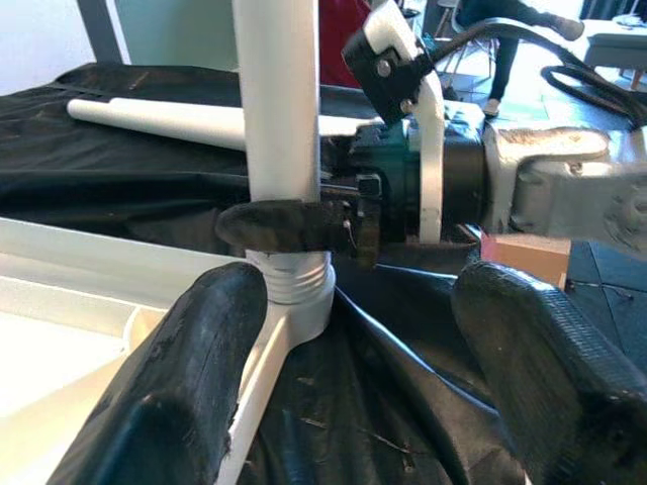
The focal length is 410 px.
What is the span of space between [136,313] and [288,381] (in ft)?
0.299

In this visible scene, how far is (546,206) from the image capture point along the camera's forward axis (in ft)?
0.671

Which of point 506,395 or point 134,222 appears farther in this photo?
point 134,222

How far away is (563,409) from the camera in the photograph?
0.063 meters

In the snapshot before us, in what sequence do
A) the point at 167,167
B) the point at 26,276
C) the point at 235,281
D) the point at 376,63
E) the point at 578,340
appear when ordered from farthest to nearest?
the point at 167,167
the point at 26,276
the point at 376,63
the point at 235,281
the point at 578,340

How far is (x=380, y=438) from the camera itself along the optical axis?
201 millimetres

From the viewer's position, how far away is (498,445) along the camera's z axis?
7.71 inches

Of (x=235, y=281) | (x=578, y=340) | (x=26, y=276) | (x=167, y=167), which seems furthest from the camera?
(x=167, y=167)

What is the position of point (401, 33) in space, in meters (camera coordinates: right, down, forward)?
(0.032, -0.091, 0.178)

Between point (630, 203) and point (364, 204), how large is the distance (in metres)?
0.122

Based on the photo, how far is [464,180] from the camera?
20.9 centimetres

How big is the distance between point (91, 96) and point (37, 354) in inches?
17.83

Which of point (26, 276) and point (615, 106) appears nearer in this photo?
point (615, 106)

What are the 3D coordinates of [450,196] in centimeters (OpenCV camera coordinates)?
(6.3, -2.4, 21.1)

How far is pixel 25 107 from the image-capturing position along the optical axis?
54.0cm

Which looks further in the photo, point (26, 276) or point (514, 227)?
point (26, 276)

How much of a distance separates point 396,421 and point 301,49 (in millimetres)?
184

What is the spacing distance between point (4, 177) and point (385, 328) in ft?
1.104

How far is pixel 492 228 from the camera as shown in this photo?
22.2cm

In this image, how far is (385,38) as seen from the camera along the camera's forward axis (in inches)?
7.09

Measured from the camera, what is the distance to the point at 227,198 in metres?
0.354

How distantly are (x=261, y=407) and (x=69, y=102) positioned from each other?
1.773 feet

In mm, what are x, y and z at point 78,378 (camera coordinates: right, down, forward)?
(-113, 62, 186)
